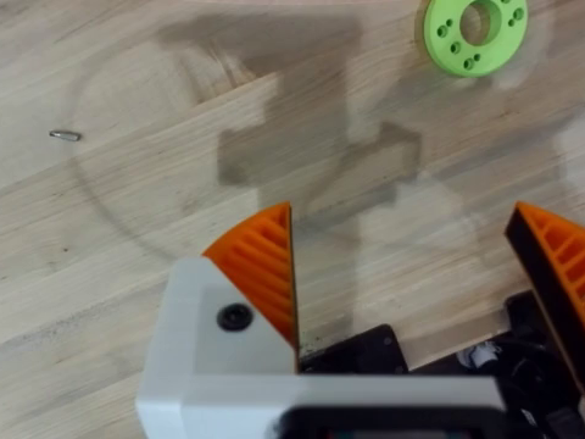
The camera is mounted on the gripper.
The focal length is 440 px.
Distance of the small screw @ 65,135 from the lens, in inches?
15.7 inches
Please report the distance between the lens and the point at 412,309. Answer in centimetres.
47.0 centimetres
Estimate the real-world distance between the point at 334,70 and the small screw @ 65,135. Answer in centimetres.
25.1 centimetres
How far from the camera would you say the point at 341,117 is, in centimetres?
42.0 centimetres
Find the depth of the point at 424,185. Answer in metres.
0.441 metres
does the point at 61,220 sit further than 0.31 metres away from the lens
yep
